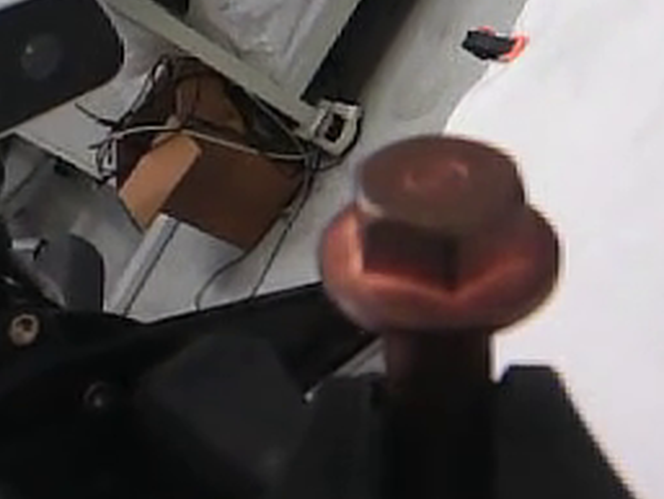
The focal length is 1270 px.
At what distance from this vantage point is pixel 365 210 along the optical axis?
98 millimetres

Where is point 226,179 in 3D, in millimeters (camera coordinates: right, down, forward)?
(-213, -140, 2587)

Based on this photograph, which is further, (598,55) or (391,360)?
(598,55)

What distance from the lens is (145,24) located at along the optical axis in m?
2.380

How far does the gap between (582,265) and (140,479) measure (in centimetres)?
45.2

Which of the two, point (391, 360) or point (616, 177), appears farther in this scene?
point (616, 177)

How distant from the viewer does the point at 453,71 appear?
2.357 metres

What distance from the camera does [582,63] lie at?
68.2 cm

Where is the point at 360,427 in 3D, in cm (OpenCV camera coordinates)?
(0.2, 1.4, 10.6)

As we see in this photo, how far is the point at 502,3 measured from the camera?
230.9 centimetres

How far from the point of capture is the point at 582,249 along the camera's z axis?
61.5 centimetres

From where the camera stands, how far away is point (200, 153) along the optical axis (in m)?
2.534

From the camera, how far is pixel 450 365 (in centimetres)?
10.1

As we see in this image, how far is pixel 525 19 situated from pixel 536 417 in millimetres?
666

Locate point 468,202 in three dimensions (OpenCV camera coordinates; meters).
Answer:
(0.010, -0.003, 0.097)

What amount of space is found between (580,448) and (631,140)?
540mm

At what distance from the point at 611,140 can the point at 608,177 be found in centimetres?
2.2

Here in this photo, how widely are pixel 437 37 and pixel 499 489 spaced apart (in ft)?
7.899

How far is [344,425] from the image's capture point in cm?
10.7

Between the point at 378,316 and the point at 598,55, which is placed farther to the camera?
the point at 598,55

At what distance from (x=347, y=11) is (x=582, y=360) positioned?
1.961 m
